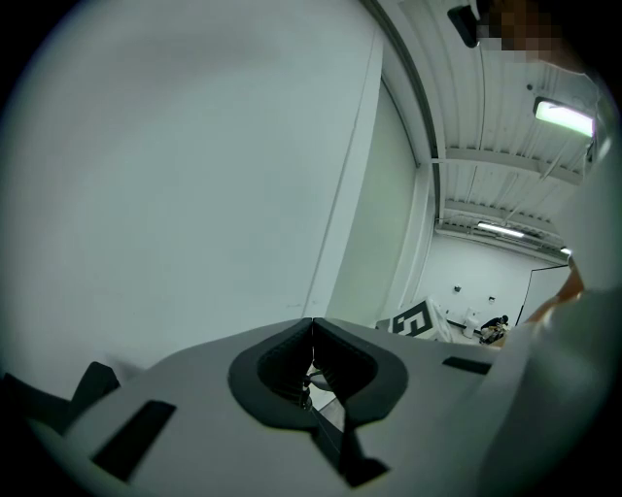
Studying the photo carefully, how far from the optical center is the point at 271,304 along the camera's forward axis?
265mm

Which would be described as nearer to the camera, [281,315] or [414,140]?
[281,315]

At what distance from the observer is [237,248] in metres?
0.203

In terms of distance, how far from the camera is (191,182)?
0.467 feet

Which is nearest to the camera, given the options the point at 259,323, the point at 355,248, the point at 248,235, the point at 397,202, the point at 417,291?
the point at 248,235

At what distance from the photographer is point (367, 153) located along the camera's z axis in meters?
0.373

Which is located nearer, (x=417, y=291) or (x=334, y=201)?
(x=334, y=201)

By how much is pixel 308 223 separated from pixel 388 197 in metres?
0.999

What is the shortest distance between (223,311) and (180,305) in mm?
65

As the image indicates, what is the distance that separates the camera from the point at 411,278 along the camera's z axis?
87.74 inches

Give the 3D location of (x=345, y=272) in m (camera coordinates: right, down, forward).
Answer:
(0.185, 0.130, 0.782)

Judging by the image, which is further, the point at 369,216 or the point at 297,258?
the point at 369,216

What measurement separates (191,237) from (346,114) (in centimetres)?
43.0

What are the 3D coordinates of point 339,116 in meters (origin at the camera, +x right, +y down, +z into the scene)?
(0.067, -0.315, 0.277)

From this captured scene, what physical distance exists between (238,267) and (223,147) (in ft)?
0.569

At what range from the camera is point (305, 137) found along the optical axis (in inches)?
9.29

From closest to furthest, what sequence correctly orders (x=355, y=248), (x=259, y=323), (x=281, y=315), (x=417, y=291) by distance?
(x=259, y=323)
(x=281, y=315)
(x=355, y=248)
(x=417, y=291)

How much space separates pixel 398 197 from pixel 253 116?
1.402 meters

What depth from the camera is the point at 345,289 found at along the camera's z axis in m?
0.838

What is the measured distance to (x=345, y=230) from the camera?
368mm

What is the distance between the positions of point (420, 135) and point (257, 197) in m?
1.971

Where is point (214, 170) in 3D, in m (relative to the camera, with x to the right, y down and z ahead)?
(-0.126, -0.102, 0.157)

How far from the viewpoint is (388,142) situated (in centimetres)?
87.8
